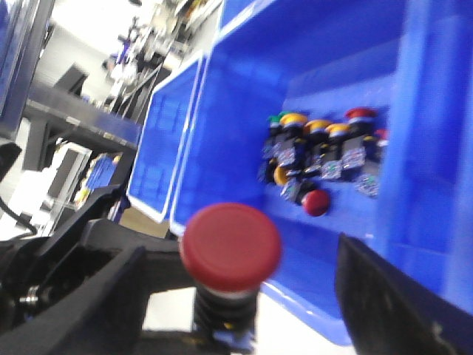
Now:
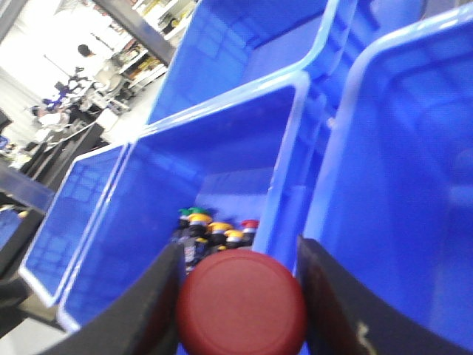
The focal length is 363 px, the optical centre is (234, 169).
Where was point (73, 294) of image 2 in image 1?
[180, 207]
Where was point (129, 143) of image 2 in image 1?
[204, 56]
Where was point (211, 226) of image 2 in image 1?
[309, 126]
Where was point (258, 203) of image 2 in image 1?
[360, 92]
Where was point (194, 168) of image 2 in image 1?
[276, 71]
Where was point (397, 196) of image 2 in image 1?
out of view
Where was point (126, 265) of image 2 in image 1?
[223, 177]
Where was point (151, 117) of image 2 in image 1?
[223, 20]
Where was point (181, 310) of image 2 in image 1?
on the gripper
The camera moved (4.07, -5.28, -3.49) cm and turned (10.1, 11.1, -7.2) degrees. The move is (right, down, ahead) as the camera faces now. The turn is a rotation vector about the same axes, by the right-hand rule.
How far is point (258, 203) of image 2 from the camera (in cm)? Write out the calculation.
Same point in image 1: (360, 92)
Lens distortion: small
Corrected for the turn = (360, 92) rotated by (-10.1, -11.1, 7.2) degrees = (288, 170)
Shift in y = 170 - 203 = -33 px
Pixels from centre = 170 - 169 = 1 px
Depth = (focal length × move down - pixels from centre × move ahead) / shift = (363 × (-5.28) - 1 × (-3.49)) / (-33) = (-1916.64 - (-3.49)) / (-33) = -1913.15 / (-33) = 58.0 cm
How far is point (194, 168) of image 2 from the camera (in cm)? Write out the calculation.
Same point in image 1: (276, 71)
Lens distortion: small
Corrected for the turn = (276, 71) rotated by (-10.1, -11.1, 7.2) degrees = (213, 139)
Shift in y = 139 - 168 = -29 px
Pixels from centre = 139 - 169 = -30 px
Depth = (focal length × move down - pixels from centre × move ahead) / shift = (363 × (-5.28) - (-30) × (-3.49)) / (-29) = (-1916.64 - 104.7) / (-29) = -2021.34 / (-29) = 69.7 cm
